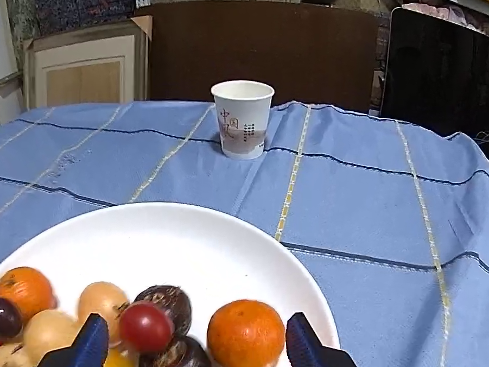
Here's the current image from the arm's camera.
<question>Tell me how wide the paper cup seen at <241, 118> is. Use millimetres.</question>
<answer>60 mm</answer>
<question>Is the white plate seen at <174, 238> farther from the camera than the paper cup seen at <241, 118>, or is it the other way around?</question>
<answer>The paper cup</answer>
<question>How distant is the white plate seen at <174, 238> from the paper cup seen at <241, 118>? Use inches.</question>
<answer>6.9 in</answer>
